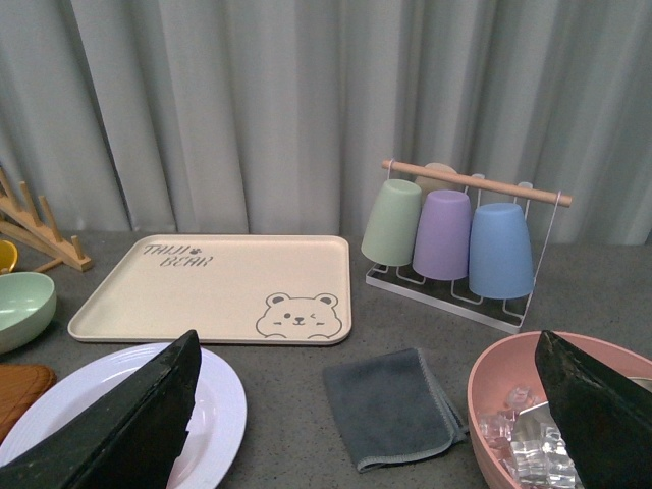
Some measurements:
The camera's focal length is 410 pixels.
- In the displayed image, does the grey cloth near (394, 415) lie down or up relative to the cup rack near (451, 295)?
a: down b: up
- a: down
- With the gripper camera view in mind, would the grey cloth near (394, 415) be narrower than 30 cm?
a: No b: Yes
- b: Yes
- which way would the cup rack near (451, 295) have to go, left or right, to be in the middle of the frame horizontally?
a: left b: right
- a: left
